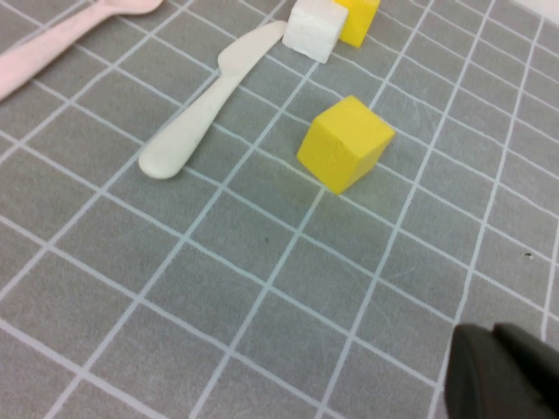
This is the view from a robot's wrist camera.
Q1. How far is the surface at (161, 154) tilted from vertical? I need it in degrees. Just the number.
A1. 90

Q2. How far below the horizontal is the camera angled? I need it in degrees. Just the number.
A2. 52

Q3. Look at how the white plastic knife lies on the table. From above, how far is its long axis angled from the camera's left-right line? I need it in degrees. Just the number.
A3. 67

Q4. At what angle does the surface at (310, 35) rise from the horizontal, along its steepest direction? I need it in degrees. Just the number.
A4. 84

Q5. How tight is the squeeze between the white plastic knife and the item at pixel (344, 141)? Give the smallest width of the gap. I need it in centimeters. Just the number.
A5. 5.1

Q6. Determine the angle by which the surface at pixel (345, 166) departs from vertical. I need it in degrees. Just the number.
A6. 1

